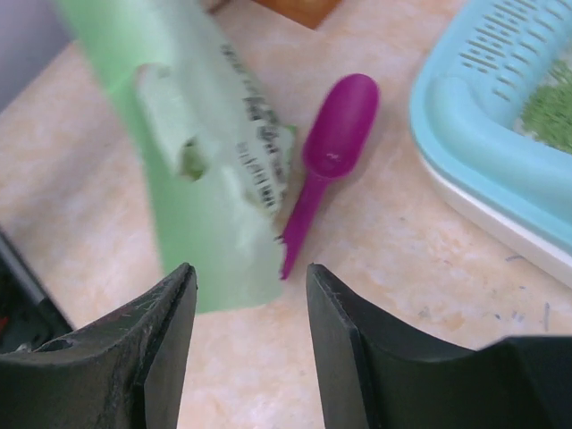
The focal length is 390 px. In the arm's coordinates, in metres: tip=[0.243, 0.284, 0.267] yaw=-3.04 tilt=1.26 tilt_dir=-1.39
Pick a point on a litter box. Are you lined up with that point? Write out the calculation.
Litter box: pixel (557, 205)
Where the gripper would land if it went straight down: (319, 333)
Gap right in the picture ≈ 0.177 m
Gap up in the picture ≈ 0.067 m
Picture right, in the arm's axes = (cos(yaw), sin(yaw)) = (cos(-3.04), sin(-3.04)) = (-0.995, -0.101)
Picture up, in the arm's axes = (-sin(yaw), cos(yaw)) = (0.101, -0.995)
Move = gap right · picture right + gap up · picture up = 0.177 · (-0.995, -0.101) + 0.067 · (0.101, -0.995) = (-0.169, -0.085) m
Goal = tip + move = (0.243, 0.284) + (-0.169, -0.085) = (0.074, 0.199) m
Length of the move = √((-0.169)² + (-0.085)²) = 0.189 m
Lined up (within 0.02 m)? 0.189 ≥ 0.02, so no
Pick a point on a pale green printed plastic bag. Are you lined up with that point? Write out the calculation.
Pale green printed plastic bag: pixel (212, 138)
Where the gripper would land if it went straight down: (319, 333)
Gap right in the picture ≈ -0.041 m
Gap up in the picture ≈ 0.100 m
Picture right, in the arm's axes = (cos(yaw), sin(yaw)) = (cos(-3.04), sin(-3.04)) = (-0.995, -0.101)
Picture up, in the arm's axes = (-sin(yaw), cos(yaw)) = (0.101, -0.995)
Move = gap right · picture right + gap up · picture up = -0.041 · (-0.995, -0.101) + 0.100 · (0.101, -0.995) = (0.051, -0.095) m
Goal = tip + move = (0.243, 0.284) + (0.051, -0.095) = (0.294, 0.189) m
Length of the move = √(0.051² + (-0.095)²) = 0.108 m
Lined up (within 0.02 m)? 0.108 ≥ 0.02, so no
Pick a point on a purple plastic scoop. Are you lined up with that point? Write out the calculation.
Purple plastic scoop: pixel (333, 147)
Where the gripper would land if it went straight down: (319, 333)
Gap right in the picture ≈ 0.030 m
Gap up in the picture ≈ 0.187 m
Picture right, in the arm's axes = (cos(yaw), sin(yaw)) = (cos(-3.04), sin(-3.04)) = (-0.995, -0.101)
Picture up, in the arm's axes = (-sin(yaw), cos(yaw)) = (0.101, -0.995)
Move = gap right · picture right + gap up · picture up = 0.030 · (-0.995, -0.101) + 0.187 · (0.101, -0.995) = (-0.011, -0.189) m
Goal = tip + move = (0.243, 0.284) + (-0.011, -0.189) = (0.232, 0.095) m
Length of the move = √((-0.011)² + (-0.189)²) = 0.189 m
Lined up (within 0.02 m)? 0.189 ≥ 0.02, so no
